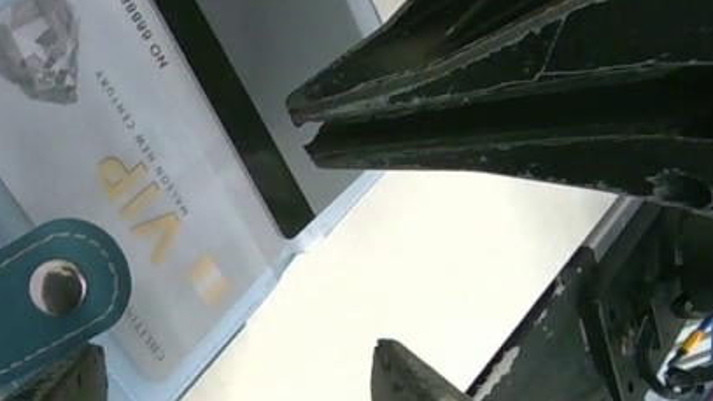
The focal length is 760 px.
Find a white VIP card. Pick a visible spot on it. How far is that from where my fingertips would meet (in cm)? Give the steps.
Where the fingertips would meet: at (237, 360), depth ≈ 14.9 cm
White VIP card: at (67, 86), depth ≈ 15.8 cm
Forward = object depth − fingertip depth = 15.8 − 14.9 = 0.9 cm
Right of the fingertips ≈ -3.6 cm
Down from the fingertips ≈ -5.6 cm
Straight-line distance = √(forward² + right² + down²) = √(0.9² + (-3.6)² + (-5.6)²) = 6.7 cm
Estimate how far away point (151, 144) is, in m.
0.171
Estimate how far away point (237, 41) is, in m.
0.184
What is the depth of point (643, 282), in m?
0.358
